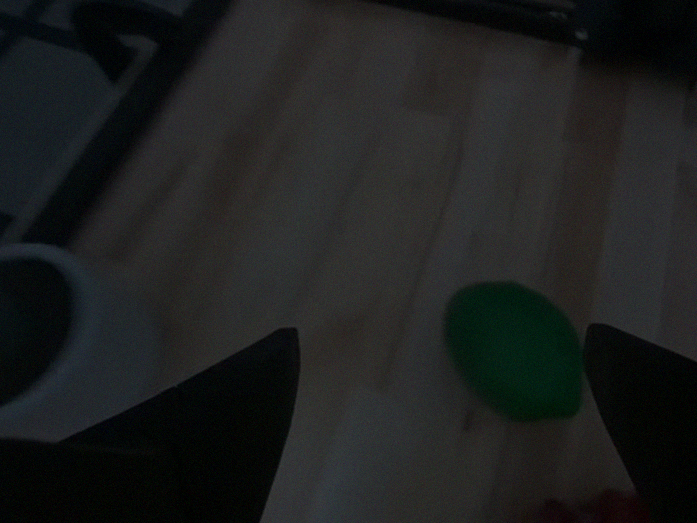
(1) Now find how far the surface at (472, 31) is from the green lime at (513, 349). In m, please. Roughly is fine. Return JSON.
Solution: {"answer_m": 0.30}
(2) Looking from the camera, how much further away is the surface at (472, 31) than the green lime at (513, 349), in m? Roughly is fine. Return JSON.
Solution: {"answer_m": 0.17}
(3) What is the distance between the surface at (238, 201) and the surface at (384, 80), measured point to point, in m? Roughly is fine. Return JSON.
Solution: {"answer_m": 0.16}
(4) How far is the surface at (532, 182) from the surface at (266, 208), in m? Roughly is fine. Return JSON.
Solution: {"answer_m": 0.20}
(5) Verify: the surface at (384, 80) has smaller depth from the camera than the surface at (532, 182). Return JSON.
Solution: {"answer": false}
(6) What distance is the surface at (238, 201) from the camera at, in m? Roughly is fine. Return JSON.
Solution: {"answer_m": 0.36}
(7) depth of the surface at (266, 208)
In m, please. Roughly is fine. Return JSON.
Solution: {"answer_m": 0.35}
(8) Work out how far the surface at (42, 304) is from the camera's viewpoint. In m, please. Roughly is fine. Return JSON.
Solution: {"answer_m": 0.26}
